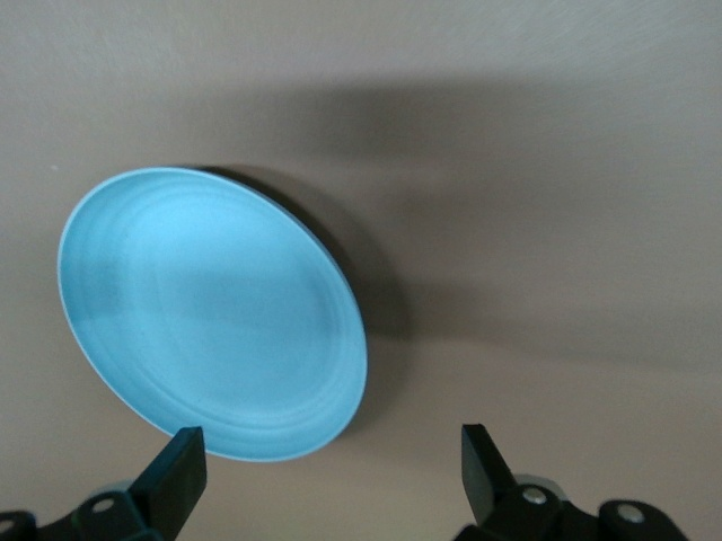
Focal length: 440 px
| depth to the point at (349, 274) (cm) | 25.2 |
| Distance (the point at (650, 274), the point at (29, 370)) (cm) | 46.1 |
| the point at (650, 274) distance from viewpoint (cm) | 20.9 |
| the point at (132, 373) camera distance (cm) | 31.0 |
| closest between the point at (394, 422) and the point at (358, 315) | point at (358, 315) |
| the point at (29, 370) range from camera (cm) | 37.0 |
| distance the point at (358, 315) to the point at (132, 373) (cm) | 18.5 |
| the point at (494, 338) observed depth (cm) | 24.5 |
